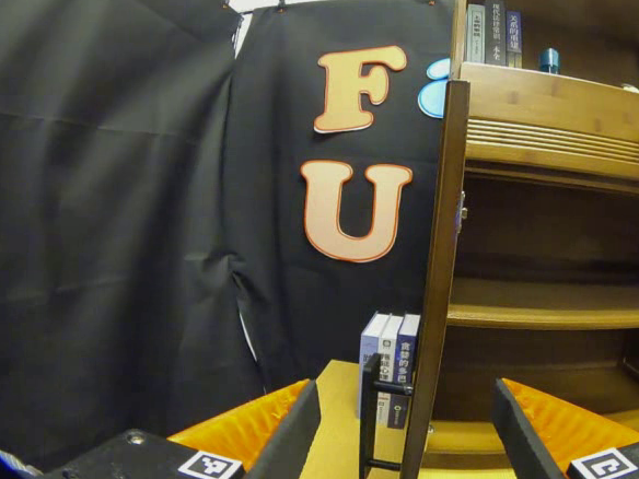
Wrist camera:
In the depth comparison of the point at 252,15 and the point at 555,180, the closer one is the point at 555,180.
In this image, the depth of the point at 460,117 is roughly fifteen centimetres.
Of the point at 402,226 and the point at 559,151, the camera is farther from the point at 402,226.
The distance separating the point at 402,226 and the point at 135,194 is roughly seventy-three centimetres.
